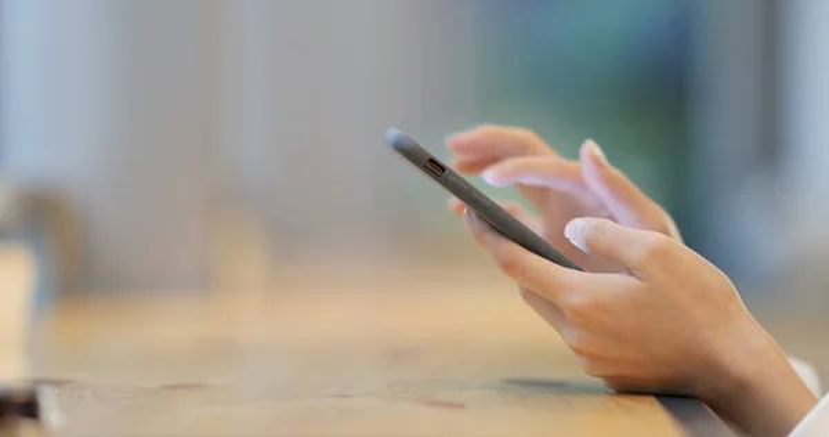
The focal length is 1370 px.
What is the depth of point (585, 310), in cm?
70.0
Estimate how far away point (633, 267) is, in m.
0.680
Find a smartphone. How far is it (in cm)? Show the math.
Position in the image: (474, 198)
Edges: (386, 132), (580, 268)
Apparent size = √((580 − 386)² + (268 − 132)²) = 237 px
Real size ≈ 12.3 cm
Distance = focal length × real size ÷ apparent size = 1370 × 12.3 ÷ 237 = 71.1 cm
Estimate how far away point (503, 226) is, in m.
0.716
